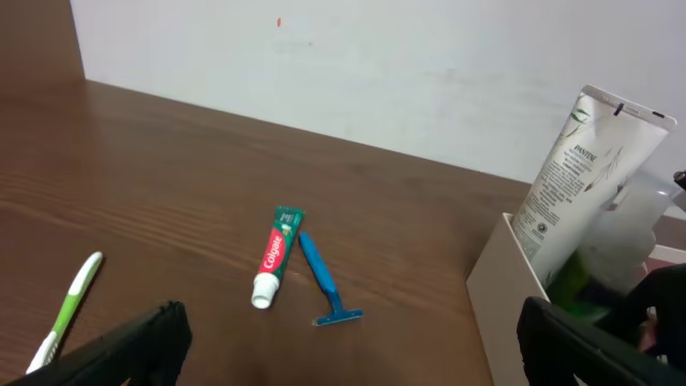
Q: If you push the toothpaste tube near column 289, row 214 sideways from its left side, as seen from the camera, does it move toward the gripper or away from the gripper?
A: toward the gripper
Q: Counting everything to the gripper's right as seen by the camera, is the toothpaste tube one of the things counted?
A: no
